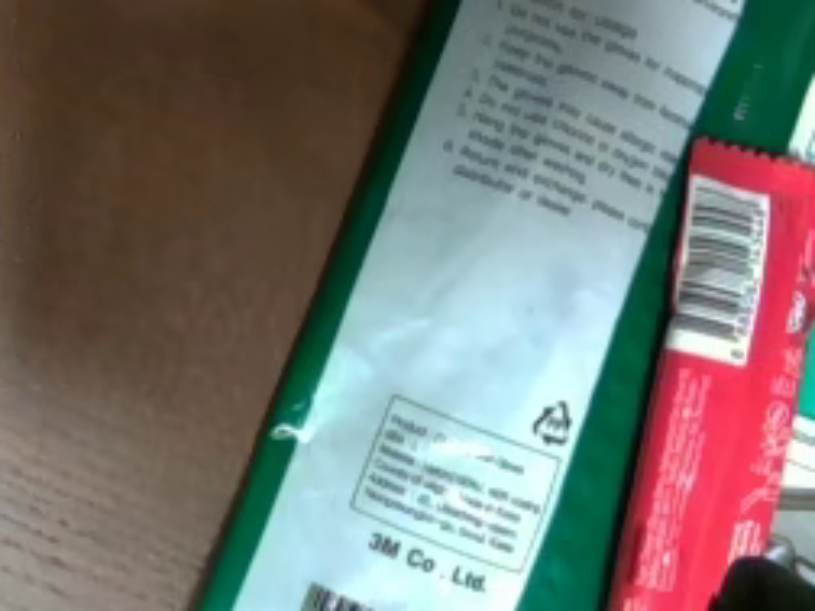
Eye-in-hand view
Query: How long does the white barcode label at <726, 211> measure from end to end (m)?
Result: 0.03 metres.
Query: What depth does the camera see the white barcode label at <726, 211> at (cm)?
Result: 19 centimetres.
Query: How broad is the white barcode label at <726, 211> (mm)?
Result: 15 millimetres.
